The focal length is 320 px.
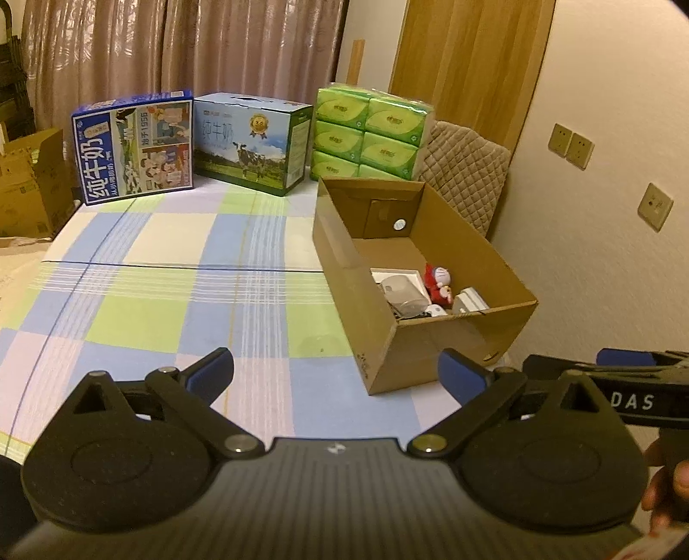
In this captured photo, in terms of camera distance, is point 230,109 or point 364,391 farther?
point 230,109

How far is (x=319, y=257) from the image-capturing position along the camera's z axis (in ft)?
1.799

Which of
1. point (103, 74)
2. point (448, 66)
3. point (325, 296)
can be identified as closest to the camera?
point (325, 296)

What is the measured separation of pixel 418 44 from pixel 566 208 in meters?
0.619

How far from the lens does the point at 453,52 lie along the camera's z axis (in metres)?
0.695

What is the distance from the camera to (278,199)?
0.703 metres

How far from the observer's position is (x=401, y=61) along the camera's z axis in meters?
0.708

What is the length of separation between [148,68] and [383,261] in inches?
60.69

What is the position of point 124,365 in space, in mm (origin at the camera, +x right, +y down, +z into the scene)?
(-265, 116, 327)

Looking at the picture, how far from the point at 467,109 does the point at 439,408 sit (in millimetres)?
842

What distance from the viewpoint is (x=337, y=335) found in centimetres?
43.5

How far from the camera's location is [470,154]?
856 millimetres

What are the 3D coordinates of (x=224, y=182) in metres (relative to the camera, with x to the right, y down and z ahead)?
(-0.273, -0.220, 0.733)

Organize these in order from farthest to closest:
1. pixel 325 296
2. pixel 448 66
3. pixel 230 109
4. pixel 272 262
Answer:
1. pixel 448 66
2. pixel 230 109
3. pixel 272 262
4. pixel 325 296

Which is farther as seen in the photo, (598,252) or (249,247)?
(598,252)

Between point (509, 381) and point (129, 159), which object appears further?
point (129, 159)

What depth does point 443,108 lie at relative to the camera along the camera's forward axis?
807 mm

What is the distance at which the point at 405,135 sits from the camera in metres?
0.636

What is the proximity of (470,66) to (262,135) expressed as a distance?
62.9 centimetres

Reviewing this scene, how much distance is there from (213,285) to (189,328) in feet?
0.295

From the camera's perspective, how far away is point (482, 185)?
3.002ft

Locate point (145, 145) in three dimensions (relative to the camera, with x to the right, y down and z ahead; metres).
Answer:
(-0.407, -0.270, 0.561)

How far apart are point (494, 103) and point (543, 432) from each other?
3.410ft
